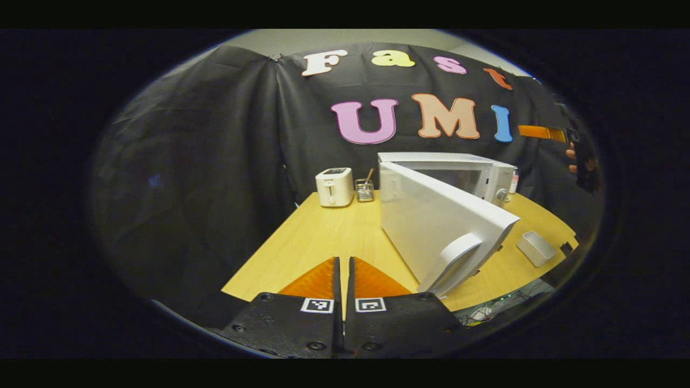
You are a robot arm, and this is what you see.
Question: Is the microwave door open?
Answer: Yes, it's open.

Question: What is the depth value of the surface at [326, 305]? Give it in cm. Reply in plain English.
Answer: I'd estimate 6.6 cm.

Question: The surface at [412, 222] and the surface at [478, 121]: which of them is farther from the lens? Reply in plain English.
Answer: I'd go with the surface at [478, 121].

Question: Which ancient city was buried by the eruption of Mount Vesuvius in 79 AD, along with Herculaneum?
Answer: Pompeii.

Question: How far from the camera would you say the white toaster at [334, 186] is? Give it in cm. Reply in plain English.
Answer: The white toaster at [334, 186] sits about 67.7 cm away.

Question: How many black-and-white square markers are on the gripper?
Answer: Two markers.

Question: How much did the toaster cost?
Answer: The photo doesn't show what the toaster cost, so I can't tell.

